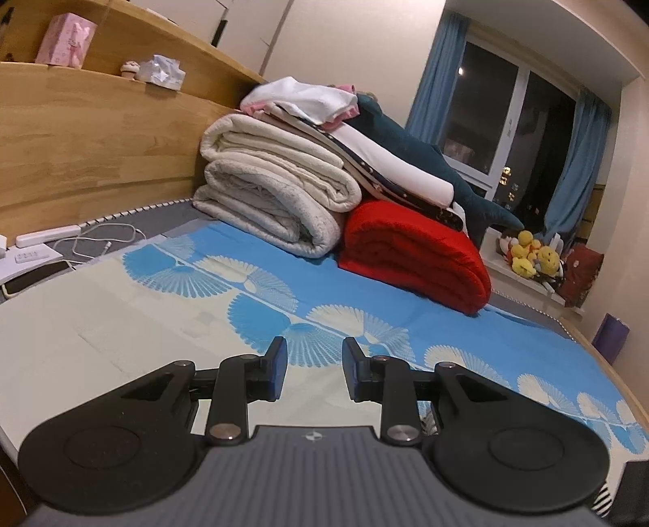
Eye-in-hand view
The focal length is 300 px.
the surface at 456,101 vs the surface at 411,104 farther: The surface at 456,101.
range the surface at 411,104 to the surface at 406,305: 101.0 cm.
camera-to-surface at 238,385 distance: 8.2 cm.
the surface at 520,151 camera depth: 189.2 cm.
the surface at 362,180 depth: 101.1 cm.
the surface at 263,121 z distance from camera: 97.6 cm.
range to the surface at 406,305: 90.3 cm.
